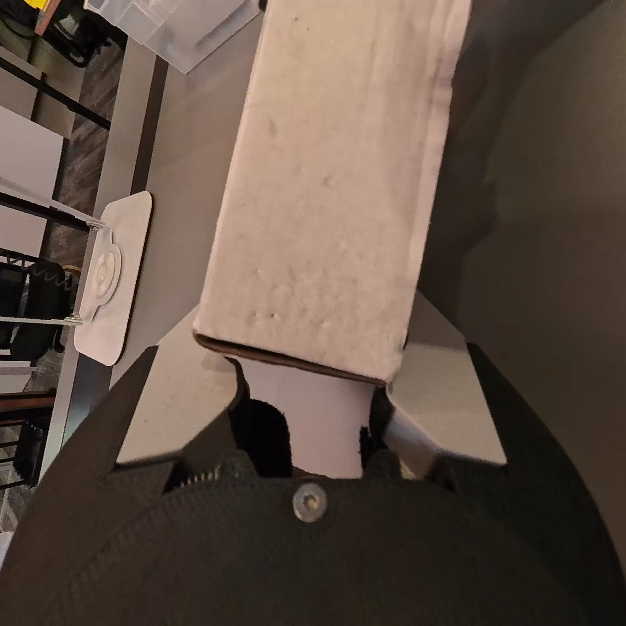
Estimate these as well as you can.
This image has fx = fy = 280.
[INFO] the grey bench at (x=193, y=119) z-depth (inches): 13
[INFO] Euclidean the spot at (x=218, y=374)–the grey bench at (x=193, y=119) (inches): 14
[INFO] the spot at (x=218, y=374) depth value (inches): 3
